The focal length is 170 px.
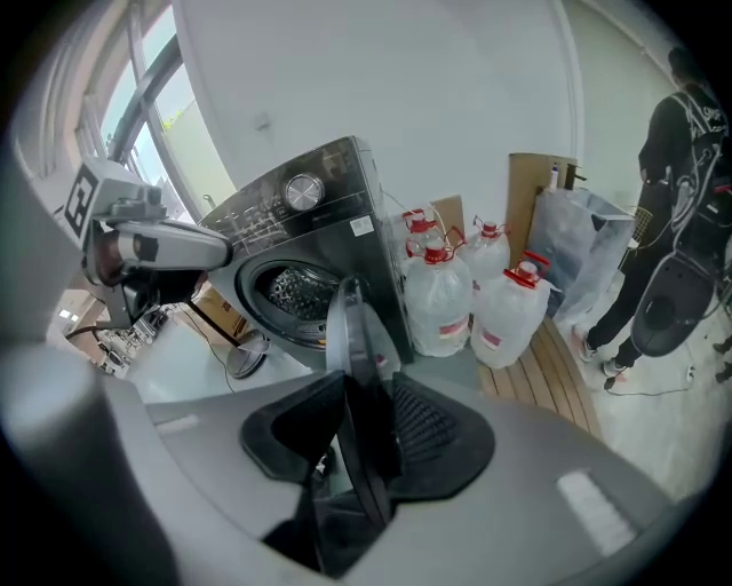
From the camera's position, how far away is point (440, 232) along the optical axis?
0.677 metres

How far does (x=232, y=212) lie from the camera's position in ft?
0.956

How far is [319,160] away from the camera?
0.243 meters

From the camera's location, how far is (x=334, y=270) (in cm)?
39.8

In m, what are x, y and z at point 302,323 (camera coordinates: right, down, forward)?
(-0.274, 0.141, 0.674)

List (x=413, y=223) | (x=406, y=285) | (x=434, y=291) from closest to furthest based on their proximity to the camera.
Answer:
(x=434, y=291)
(x=406, y=285)
(x=413, y=223)

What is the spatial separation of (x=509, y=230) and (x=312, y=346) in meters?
1.408

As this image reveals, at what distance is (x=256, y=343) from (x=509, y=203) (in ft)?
6.297

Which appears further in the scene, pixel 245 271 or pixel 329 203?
pixel 245 271

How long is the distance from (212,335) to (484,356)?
85.98 inches

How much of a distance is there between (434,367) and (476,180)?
1.064 meters

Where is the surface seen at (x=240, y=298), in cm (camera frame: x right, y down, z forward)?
(-43.3, 3.1, 50.2)

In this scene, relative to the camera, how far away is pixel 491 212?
93.2 centimetres

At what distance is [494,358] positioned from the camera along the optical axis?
623mm

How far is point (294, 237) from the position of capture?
33.4 cm

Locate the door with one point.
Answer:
[345, 343]

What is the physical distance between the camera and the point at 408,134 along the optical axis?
70.7 cm

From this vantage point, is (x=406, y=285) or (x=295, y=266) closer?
(x=295, y=266)
